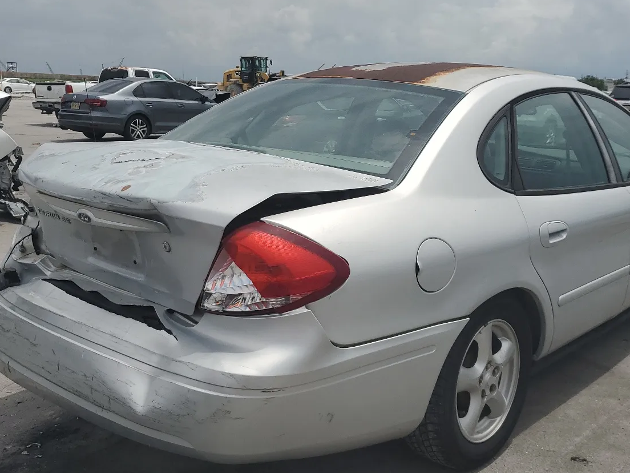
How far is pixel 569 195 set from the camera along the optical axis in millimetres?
3234

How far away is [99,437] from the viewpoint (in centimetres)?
315

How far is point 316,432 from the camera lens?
7.46 ft

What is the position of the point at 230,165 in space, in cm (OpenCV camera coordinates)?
(-29, -24, 253)

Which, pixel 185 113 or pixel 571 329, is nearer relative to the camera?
pixel 571 329

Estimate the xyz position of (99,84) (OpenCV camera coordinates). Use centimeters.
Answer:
(-506, -356, 1763)

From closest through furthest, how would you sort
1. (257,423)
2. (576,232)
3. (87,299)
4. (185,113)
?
(257,423) < (87,299) < (576,232) < (185,113)

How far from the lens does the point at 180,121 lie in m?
17.6

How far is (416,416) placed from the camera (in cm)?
253

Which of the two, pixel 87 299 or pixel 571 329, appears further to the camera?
pixel 571 329

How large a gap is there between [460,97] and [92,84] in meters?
16.4

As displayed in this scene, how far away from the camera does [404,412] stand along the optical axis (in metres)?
2.48

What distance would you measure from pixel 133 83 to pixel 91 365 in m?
15.7

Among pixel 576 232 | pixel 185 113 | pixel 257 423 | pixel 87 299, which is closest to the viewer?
pixel 257 423

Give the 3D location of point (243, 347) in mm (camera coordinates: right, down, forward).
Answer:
(-206, 321, 2136)

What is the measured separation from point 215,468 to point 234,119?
5.09 ft

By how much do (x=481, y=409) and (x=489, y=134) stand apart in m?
1.10

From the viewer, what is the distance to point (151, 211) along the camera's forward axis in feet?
7.49

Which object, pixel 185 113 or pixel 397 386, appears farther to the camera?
pixel 185 113

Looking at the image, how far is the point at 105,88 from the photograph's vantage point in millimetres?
17184

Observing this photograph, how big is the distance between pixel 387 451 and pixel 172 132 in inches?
70.1

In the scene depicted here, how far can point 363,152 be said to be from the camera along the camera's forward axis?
110 inches

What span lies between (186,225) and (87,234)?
0.57 m
